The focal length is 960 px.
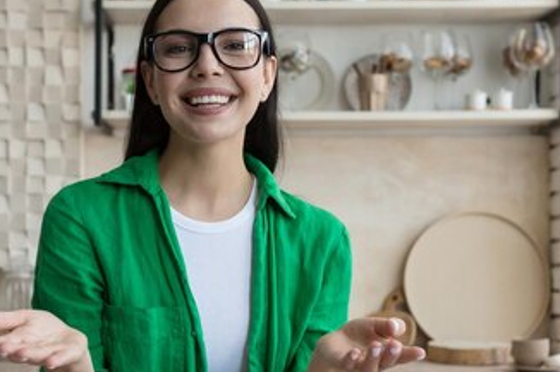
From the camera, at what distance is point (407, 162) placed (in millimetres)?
3047

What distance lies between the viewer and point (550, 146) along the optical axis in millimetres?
3039

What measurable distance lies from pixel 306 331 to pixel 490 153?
1.70 m

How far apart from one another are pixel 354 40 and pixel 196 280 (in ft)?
5.61

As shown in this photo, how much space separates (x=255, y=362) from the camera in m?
1.45

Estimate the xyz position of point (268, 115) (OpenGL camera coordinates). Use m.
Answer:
(-0.02, 0.12, -1.66)

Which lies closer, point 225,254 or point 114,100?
point 225,254

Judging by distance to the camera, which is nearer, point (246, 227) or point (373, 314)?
point (246, 227)

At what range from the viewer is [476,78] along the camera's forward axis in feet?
10.0

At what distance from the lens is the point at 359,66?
3.02 metres

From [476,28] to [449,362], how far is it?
1.06 m

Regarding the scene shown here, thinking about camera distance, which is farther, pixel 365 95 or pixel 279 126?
pixel 365 95

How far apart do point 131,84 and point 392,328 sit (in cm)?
186

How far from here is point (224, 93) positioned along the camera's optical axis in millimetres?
1441

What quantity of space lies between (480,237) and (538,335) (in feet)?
1.13

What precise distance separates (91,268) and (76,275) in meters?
0.03

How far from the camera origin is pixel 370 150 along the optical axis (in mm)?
3047

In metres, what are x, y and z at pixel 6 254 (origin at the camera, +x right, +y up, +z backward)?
(-0.84, -0.21, -2.87)

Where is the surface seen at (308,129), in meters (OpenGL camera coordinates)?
(0.09, 0.17, -3.00)

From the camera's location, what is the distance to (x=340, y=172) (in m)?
3.04

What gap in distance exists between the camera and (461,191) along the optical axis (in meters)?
3.04
